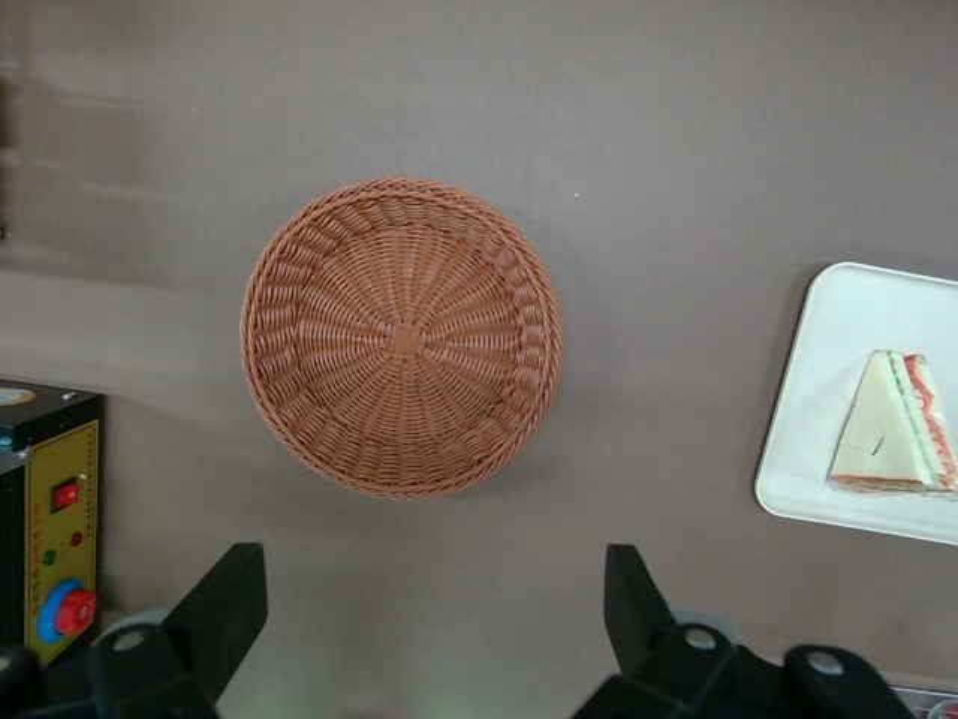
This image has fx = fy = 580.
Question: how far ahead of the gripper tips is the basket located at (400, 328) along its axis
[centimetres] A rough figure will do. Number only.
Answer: 41

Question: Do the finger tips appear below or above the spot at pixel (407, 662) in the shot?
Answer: above

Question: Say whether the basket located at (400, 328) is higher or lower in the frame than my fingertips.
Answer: higher

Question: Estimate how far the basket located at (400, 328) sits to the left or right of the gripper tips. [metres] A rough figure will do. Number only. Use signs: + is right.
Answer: -0.07

